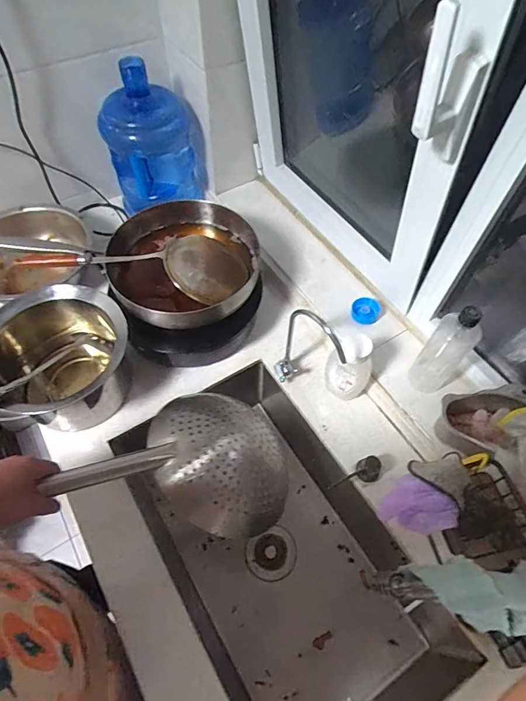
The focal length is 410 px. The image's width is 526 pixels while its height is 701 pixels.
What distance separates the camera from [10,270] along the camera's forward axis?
1022 millimetres

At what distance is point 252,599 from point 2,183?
110.7 centimetres

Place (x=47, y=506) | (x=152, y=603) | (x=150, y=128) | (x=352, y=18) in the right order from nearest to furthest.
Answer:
(x=47, y=506) → (x=152, y=603) → (x=150, y=128) → (x=352, y=18)

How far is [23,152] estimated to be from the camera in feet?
2.983

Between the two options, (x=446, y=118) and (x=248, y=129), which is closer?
(x=446, y=118)

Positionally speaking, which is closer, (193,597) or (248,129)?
(193,597)

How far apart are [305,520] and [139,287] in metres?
0.630

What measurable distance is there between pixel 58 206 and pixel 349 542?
1.043 meters

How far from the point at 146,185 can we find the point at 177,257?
0.368 meters

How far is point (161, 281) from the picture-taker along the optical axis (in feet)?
2.796

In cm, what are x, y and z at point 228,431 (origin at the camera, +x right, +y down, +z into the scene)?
(-5.7, 13.4, 67.9)

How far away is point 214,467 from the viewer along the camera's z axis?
631 millimetres

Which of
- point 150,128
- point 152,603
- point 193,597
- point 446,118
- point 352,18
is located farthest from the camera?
point 352,18

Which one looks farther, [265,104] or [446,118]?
[265,104]

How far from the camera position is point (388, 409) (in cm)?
81.7

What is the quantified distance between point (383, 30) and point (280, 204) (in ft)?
1.890

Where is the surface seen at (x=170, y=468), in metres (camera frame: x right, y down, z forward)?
(-0.143, 0.182, 0.637)

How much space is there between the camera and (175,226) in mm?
948

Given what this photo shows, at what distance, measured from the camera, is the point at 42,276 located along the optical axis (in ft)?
3.384

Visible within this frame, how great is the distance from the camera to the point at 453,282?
763 mm

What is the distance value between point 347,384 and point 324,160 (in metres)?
0.724

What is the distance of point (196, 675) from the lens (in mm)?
619

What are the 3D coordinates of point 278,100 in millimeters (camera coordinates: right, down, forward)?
(35, -573, 947)
